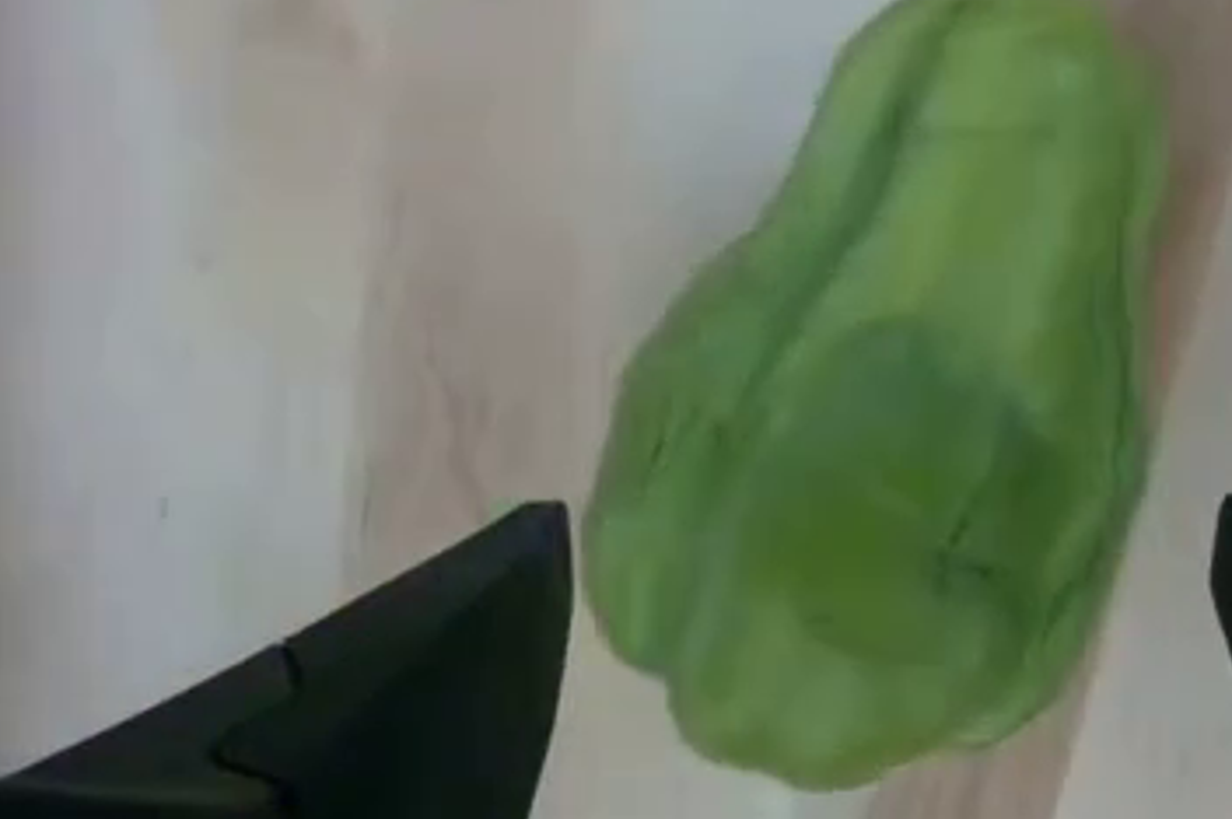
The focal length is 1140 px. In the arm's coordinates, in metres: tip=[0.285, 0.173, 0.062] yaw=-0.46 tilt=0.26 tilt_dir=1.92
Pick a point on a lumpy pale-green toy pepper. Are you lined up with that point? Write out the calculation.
Lumpy pale-green toy pepper: pixel (890, 442)
Where the gripper would land: (906, 508)
Error right in the image ≈ -0.003 m
Error up in the image ≈ 0.008 m
Image right, in the arm's axes = (cos(yaw), sin(yaw)) = (cos(-0.46), sin(-0.46)) = (0.896, -0.444)
Image up, in the arm's axes = (-sin(yaw), cos(yaw)) = (0.444, 0.896)
Move = error right × image right + error up × image up = -0.003 × (0.896, -0.444) + 0.008 × (0.444, 0.896) = (0.001, 0.009) m
New position = tip + move = (0.285, 0.173) + (0.001, 0.009) = (0.286, 0.182) m
Length of the move = √(0.001² + 0.009²) = 0.009 m
Lined up (within 0.02 m)? 0.009 < 0.02, so yes
